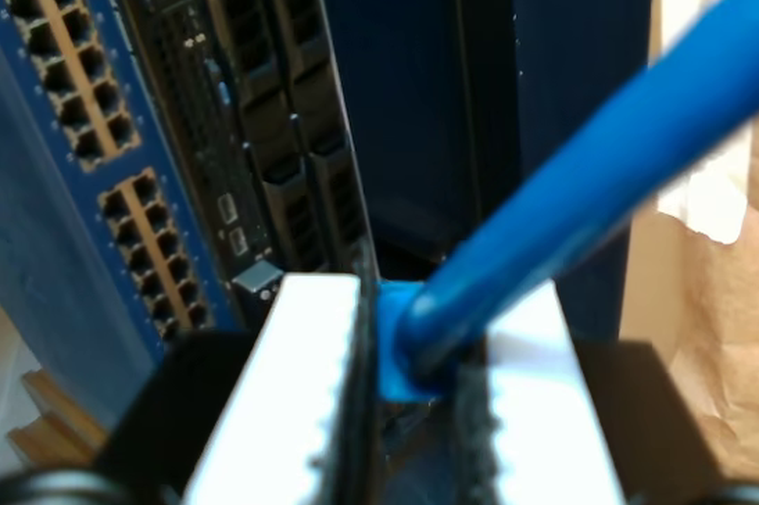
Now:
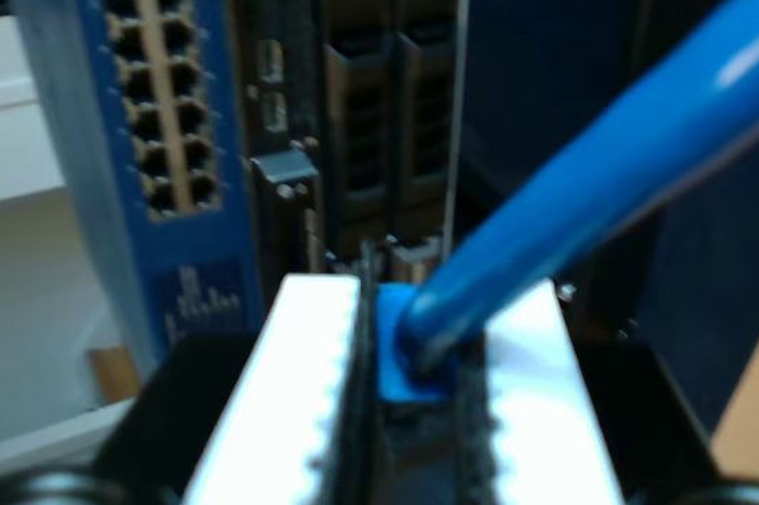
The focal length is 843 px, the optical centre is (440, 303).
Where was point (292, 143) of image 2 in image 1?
[256, 258]
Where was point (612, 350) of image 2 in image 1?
on the gripper
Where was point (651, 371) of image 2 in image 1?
on the gripper
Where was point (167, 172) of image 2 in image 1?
[174, 313]
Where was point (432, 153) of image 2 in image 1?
[352, 225]
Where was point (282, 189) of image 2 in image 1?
[262, 294]
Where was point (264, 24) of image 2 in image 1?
[215, 185]
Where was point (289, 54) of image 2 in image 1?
[237, 198]
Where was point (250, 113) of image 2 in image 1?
[221, 249]
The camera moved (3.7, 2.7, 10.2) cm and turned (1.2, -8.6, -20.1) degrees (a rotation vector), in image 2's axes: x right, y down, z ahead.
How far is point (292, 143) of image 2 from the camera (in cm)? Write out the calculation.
Match in image 1: (256, 258)
Lens distortion: small
Corrected for the turn = (256, 258) rotated by (-1.2, 8.6, 20.1) degrees = (406, 239)
Disparity in x = 406 - 292 = 114 px
Pixels from centre = 406 - 440 = -34 px
Depth = (focal length × move right - pixels from centre × move ahead) / disparity = (843 × 3.7 - (-34) × 10.2) / 114 = (3119.1 - (-346.8)) / 114 = 3465.9 / 114 = 30.4 cm
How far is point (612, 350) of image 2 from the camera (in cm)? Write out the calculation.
Match in image 1: it moves with the camera, so can't triangulate
Depth ≈ 9.4 cm
